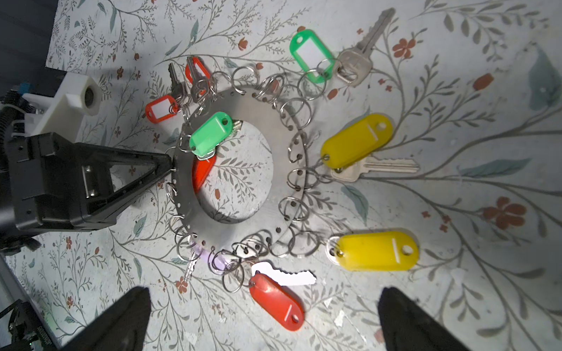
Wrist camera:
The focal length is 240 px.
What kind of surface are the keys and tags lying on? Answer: They are on a light surface printed with leaves, branches and small reddish flowers.
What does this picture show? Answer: It shows a black gripper beside a metal ring surrounded by keys and colorful plastic key tags.
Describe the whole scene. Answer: A flat metal ring with many small wire rings around its edge lies on a floral-patterned surface. Keys and plastic tags in red, green and yellow are spread around it. A black gripper reaches in from the left, next to a white object, and dark blurry shapes show at the bottom edge.
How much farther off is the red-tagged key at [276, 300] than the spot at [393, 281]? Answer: 29 millimeters.
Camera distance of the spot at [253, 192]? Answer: 203 millimeters.
